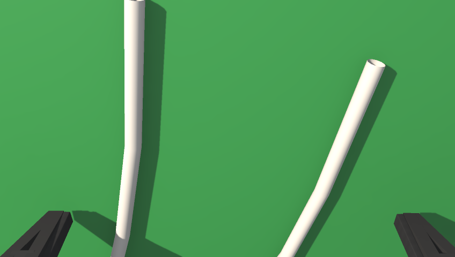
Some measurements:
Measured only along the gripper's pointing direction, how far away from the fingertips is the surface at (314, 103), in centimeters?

about 0.7cm

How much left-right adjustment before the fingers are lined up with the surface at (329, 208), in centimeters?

right: 3.1cm

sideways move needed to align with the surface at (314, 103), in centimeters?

right: 2.1cm

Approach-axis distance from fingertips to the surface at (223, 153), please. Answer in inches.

about 0.2in

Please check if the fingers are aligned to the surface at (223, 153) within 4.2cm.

yes

